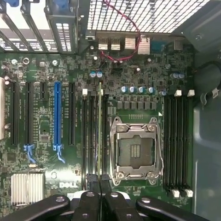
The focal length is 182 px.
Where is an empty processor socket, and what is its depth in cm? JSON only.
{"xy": [135, 149], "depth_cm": 27.3}
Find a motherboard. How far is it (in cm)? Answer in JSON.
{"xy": [48, 152], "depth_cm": 26.8}
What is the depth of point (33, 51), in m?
0.261
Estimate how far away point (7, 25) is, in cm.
18.1
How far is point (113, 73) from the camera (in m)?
0.273
